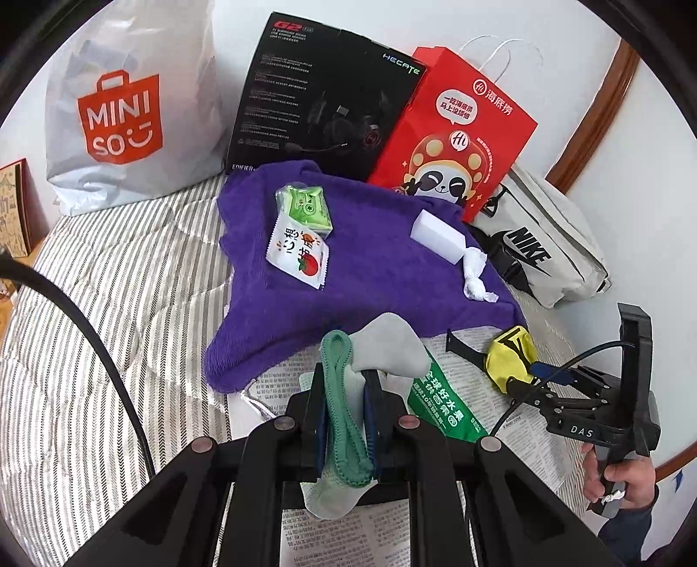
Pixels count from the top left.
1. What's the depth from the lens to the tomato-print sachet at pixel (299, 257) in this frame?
Around 0.237 m.
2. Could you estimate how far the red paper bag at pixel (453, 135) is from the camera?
Around 0.324 m.
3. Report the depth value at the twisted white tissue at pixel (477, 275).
Around 0.343 m.
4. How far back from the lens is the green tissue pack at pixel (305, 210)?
Around 0.266 m.
